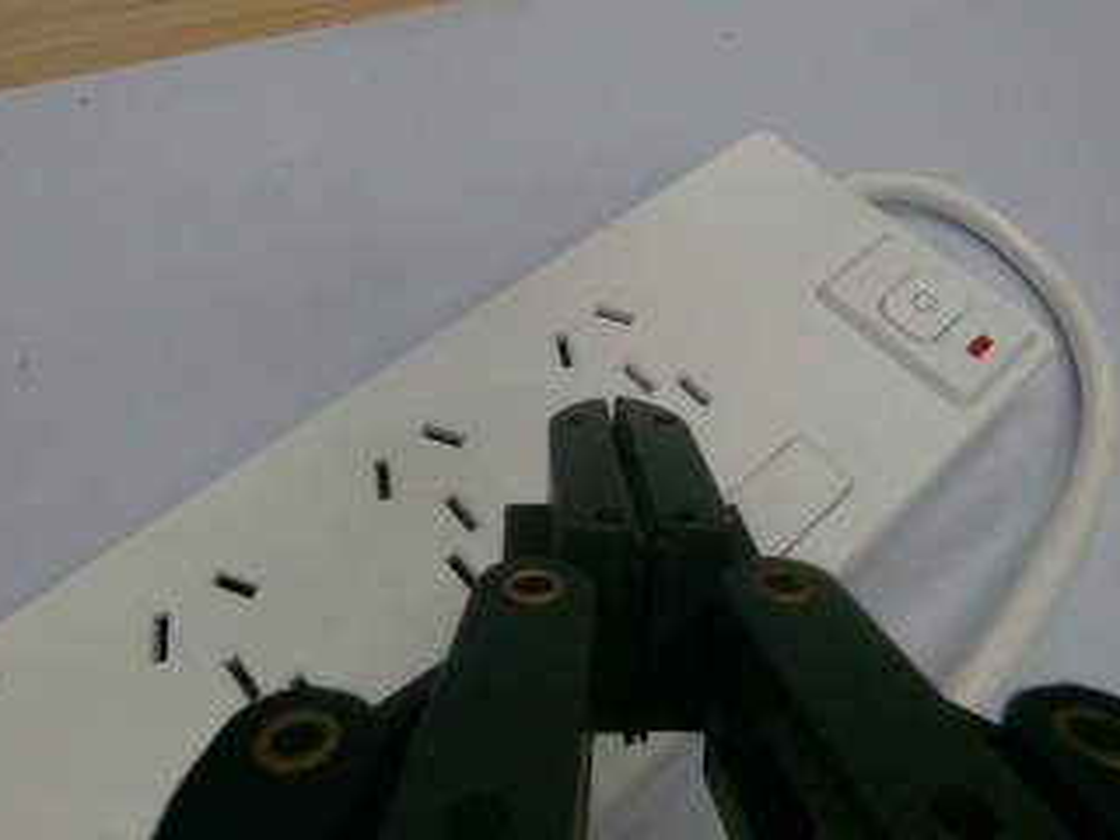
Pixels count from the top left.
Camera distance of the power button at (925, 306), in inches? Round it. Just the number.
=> 6
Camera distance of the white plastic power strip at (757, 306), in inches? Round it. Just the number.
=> 6
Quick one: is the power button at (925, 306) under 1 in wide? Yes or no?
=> yes
